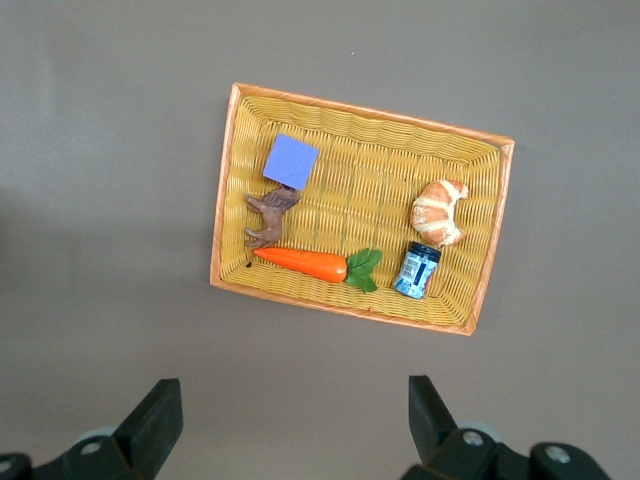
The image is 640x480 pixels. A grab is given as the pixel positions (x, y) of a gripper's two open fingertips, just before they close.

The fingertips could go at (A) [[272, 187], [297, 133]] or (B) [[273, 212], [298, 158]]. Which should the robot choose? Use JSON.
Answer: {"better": "A", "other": "finger_hits_object"}

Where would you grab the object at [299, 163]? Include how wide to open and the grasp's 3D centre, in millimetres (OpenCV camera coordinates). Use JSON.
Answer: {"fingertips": [[266, 152], [318, 174]], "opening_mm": 81, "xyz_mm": [-43, -111, 553]}

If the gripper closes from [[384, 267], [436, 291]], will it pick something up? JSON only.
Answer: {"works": true}

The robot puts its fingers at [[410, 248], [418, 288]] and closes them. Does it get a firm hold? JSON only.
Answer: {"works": false, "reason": "too_narrow"}

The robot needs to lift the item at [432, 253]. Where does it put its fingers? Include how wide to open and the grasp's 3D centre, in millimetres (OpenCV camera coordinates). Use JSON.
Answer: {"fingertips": [[395, 261], [434, 276]], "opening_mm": 65, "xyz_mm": [141, 41, 592]}

